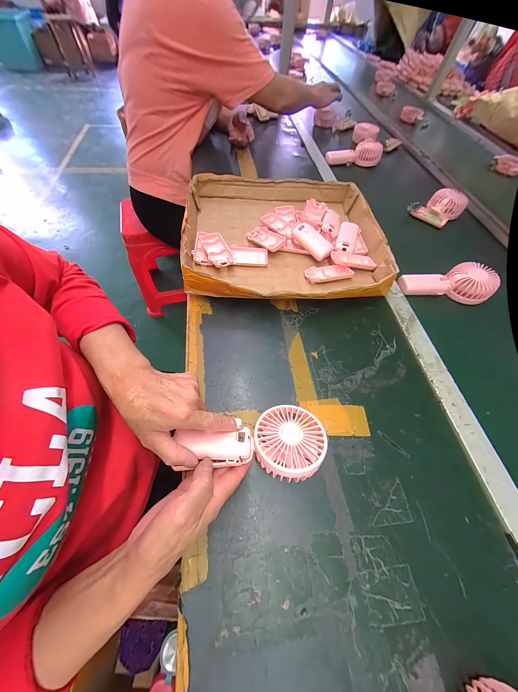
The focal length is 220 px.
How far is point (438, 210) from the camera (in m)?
0.573
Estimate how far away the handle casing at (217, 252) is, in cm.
46.7
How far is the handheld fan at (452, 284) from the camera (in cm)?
45.9
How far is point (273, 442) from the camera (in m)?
0.259
